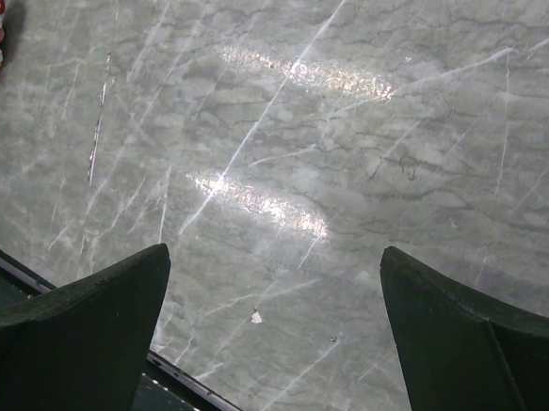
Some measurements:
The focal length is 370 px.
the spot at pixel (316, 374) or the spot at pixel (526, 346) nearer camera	the spot at pixel (526, 346)
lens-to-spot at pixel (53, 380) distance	7.8 centimeters
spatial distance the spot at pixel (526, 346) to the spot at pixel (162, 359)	28.7 centimeters
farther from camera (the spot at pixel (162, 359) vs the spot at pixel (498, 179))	the spot at pixel (162, 359)
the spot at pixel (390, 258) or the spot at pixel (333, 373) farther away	the spot at pixel (333, 373)
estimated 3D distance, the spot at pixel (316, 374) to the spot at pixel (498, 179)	15.7 centimeters
